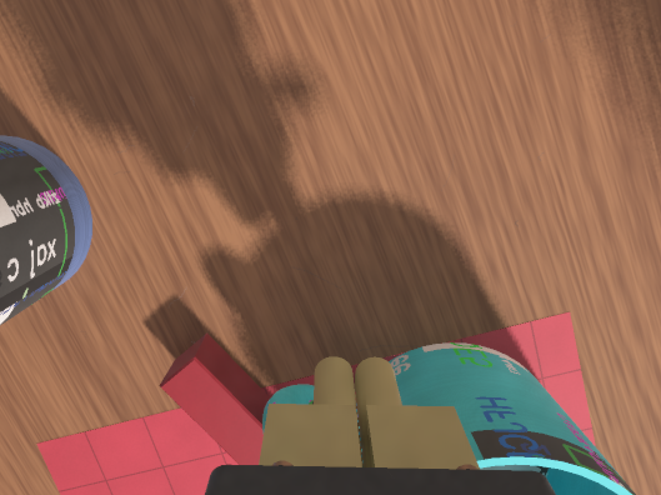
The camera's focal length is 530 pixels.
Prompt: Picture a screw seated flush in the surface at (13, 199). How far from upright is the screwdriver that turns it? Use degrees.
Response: 90

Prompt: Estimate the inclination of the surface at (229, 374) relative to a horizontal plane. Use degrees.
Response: 90

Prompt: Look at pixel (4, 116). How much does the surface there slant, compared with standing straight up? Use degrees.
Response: 90

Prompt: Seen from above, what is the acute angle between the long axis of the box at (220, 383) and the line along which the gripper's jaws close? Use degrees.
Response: 49

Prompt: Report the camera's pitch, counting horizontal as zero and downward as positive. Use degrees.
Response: 75

